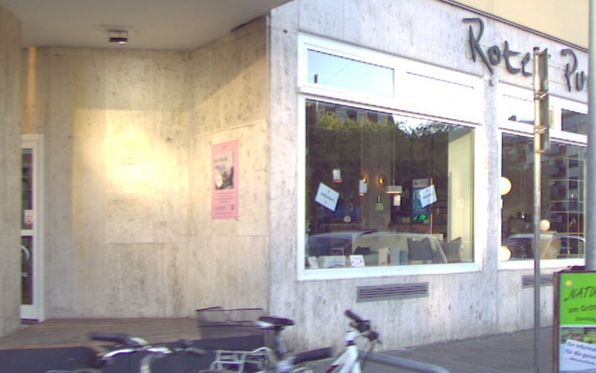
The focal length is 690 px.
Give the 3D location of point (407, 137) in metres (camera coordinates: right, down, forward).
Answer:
(3.08, -1.32, 19.19)

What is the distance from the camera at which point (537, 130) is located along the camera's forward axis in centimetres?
681

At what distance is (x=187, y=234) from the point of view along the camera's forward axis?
27.9 ft

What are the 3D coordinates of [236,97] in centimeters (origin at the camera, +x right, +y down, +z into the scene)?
(-67, -94, 768)

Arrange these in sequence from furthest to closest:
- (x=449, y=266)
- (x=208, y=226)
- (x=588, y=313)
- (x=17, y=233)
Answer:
(x=449, y=266) → (x=208, y=226) → (x=17, y=233) → (x=588, y=313)

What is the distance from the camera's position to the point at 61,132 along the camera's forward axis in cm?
845

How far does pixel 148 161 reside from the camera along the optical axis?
852cm

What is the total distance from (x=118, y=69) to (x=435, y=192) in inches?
166

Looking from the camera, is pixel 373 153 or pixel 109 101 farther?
pixel 373 153

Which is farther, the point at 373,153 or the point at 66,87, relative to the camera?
the point at 373,153

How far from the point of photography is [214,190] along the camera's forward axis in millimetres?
7994

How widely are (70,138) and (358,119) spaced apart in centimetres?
813

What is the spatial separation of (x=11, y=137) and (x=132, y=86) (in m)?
1.82

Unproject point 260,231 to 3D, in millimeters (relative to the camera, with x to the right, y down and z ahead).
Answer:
(-400, 455, 7239)

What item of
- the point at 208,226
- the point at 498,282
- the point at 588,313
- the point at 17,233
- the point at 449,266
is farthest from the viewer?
the point at 498,282

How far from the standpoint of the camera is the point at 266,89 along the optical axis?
7.24 m

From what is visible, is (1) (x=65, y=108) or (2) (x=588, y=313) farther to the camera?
(1) (x=65, y=108)

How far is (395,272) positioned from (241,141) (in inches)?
95.5

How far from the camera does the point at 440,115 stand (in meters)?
8.89

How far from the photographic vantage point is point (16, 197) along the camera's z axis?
287 inches

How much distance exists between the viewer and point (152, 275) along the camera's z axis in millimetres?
8444

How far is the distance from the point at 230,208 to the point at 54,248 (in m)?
2.33

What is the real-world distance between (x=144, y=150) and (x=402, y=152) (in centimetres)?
1242
